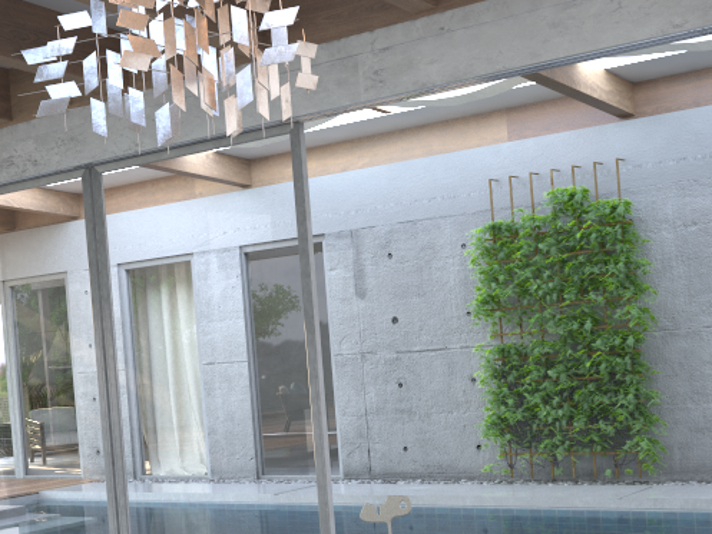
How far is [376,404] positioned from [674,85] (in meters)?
4.05

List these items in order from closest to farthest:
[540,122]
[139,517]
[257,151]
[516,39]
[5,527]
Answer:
[516,39], [257,151], [139,517], [5,527], [540,122]

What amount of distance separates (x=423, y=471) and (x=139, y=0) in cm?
944

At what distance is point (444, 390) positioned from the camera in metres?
12.0

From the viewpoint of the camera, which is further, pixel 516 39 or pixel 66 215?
pixel 66 215

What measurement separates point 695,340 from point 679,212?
3.47 feet

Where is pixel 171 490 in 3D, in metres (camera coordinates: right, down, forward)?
(-1.24, 1.49, 8.37)

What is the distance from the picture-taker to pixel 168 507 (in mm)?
8387

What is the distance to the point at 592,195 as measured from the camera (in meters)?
11.1

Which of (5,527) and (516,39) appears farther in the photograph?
(5,527)

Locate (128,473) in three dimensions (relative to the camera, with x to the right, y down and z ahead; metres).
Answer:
(-1.57, 1.42, 8.60)

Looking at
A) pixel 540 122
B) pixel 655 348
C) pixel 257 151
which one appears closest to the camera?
pixel 257 151

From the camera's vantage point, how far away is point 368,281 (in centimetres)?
1247

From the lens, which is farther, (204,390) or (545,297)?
(545,297)

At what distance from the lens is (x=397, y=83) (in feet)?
23.6

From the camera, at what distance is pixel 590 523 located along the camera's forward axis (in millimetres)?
9200

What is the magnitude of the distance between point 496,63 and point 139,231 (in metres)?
2.89

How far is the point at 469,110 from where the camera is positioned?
11.8 meters

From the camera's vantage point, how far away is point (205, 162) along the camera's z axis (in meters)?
8.20

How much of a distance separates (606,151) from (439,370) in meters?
2.54

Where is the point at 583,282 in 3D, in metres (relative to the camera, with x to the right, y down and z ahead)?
(1.93, 0.14, 10.97)

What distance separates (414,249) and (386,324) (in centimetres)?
78

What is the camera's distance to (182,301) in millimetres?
8310
